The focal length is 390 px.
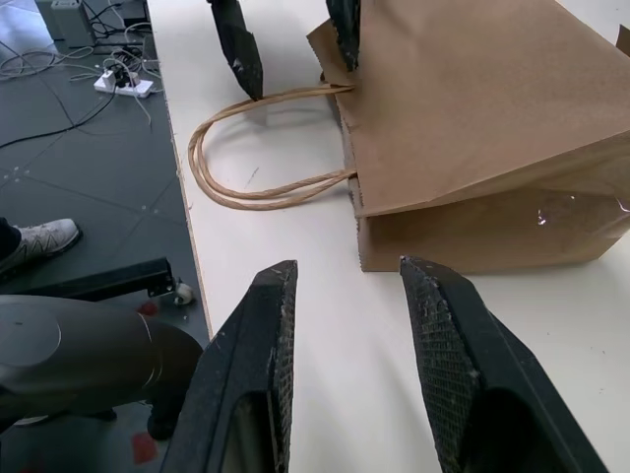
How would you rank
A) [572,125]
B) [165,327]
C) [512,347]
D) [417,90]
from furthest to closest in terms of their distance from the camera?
1. [165,327]
2. [417,90]
3. [572,125]
4. [512,347]

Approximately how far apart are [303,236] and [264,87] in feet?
0.461

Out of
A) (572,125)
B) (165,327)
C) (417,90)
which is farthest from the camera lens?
(165,327)

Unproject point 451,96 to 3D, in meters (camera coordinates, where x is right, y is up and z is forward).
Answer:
(0.071, 0.071, 0.196)

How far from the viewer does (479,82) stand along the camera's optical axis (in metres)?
0.190

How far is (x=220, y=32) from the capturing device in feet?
0.779

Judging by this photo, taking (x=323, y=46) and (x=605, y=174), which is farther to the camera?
(x=323, y=46)

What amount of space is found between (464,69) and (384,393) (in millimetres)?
164

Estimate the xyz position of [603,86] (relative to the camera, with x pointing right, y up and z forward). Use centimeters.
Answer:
(11.7, 6.0, 15.4)

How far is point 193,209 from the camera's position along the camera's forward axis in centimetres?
22.4

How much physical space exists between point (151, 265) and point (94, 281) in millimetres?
124

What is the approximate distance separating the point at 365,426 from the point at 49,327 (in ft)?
0.883

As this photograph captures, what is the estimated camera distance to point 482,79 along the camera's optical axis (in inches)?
7.47

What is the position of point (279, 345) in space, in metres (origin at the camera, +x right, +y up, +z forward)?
(-0.005, -0.018, 0.065)

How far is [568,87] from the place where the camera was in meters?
0.163

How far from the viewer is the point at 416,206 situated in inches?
6.35

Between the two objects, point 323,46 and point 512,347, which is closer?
point 512,347

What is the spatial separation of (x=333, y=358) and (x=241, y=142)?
0.506 feet

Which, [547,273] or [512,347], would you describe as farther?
[547,273]

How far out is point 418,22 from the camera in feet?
0.771

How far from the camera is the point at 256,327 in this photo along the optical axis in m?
0.067

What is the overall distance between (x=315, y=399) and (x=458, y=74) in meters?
0.174

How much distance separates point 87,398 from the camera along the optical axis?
330 mm
